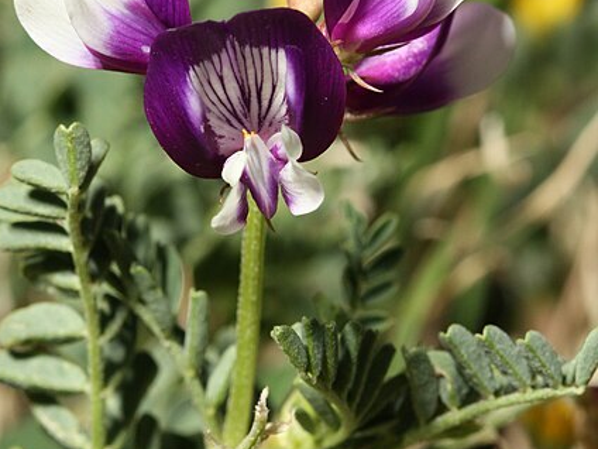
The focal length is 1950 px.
Please report the distance between the lens and the green stem at (90, 340). Answer: The green stem at (90, 340) has a depth from the camera of 122mm.
Of the two, the purple and white flower at (248, 108) and point (515, 278), which is closest to the camera? Answer: Out of the purple and white flower at (248, 108) and point (515, 278), closest to the camera is the purple and white flower at (248, 108).
How much distance lies between the small oval leaflet at (38, 373) and the purple and white flower at (248, 108), point to point? Answer: The vector from the small oval leaflet at (38, 373) to the purple and white flower at (248, 108) has a length of 28mm.
How far does the camera sit from the small oval leaflet at (38, 373)? Answer: The range from the camera to the small oval leaflet at (38, 373) is 128mm.
how far is it the green stem at (90, 340) to point (515, 278) Answer: The direct distance between the green stem at (90, 340) and point (515, 278) works out to 85mm.
Taking depth into account, what's the distance between point (459, 38) and point (20, 81)? Answer: The distance from point (459, 38) to point (20, 81) is 80mm.
